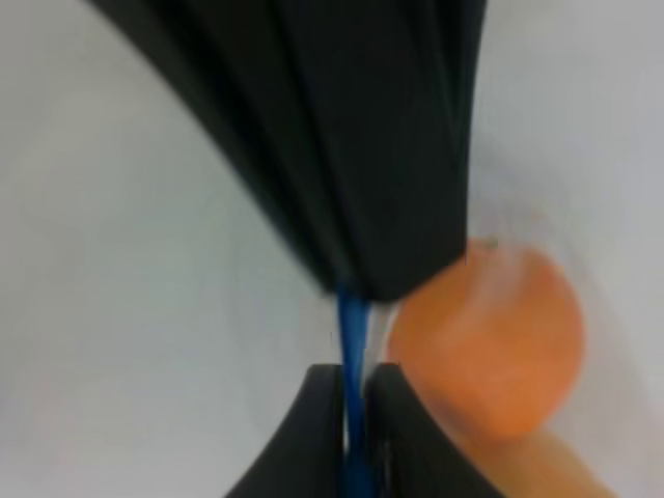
What is the depth value of the spot at (x=40, y=109) in cm? Leave out the unit.
23.6
Find the real distance, not the image one, between the spot at (x=163, y=469) and the spot at (x=130, y=87). Give it in cm. Leave out the unit.
15.1
In this picture, how far from the camera is the spot at (x=26, y=140) in cm? Leave out the unit.
23.5
How far is the spot at (x=11, y=482) located from the spot at (x=156, y=269) in cm? Leave out the unit.
9.3
Judging from the image, how far is the spot at (x=40, y=109) from the spot at (x=26, y=140) in cm? Leave out the unit.
1.3
Depth estimate for the spot at (x=156, y=269), please. Give it in cm. Leave out the unit.
25.2
Work out how far the spot at (x=130, y=87) is from the camera's viewpoint. Give it in cm. Leave out the unit.
24.6
